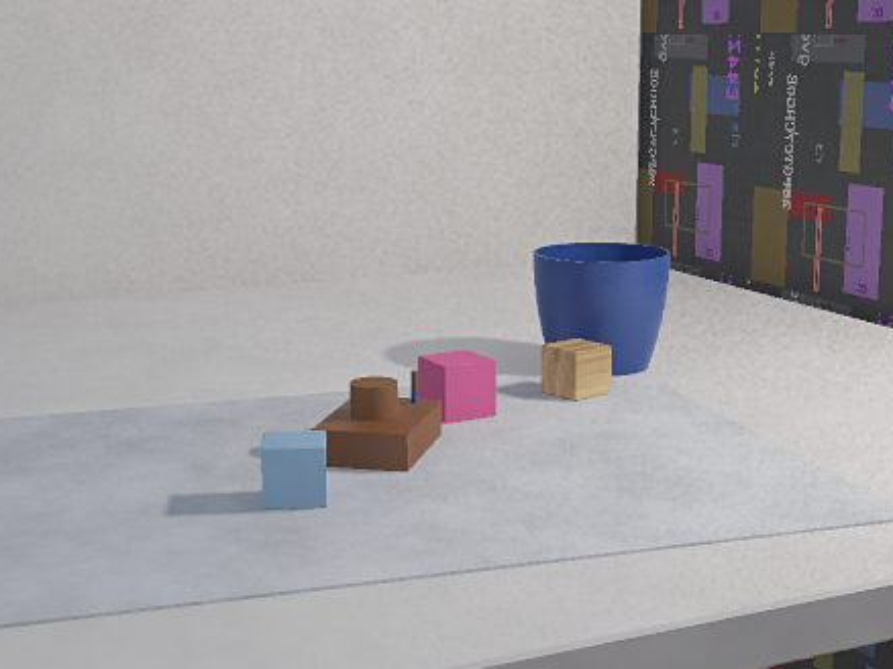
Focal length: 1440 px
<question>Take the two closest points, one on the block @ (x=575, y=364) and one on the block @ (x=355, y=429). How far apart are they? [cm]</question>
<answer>11</answer>
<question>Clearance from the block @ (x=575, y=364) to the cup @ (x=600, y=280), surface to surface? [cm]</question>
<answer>2</answer>
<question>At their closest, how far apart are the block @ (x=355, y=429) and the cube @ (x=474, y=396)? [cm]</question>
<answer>2</answer>
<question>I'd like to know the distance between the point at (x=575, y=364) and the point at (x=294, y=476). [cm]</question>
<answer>25</answer>
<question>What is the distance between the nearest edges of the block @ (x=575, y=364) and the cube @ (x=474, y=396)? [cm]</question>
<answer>5</answer>
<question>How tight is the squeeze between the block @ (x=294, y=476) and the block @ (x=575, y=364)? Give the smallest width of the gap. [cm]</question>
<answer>22</answer>
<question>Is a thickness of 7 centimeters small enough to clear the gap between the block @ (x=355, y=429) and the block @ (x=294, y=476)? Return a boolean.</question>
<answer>false</answer>
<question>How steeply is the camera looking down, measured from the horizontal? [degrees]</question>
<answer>12</answer>
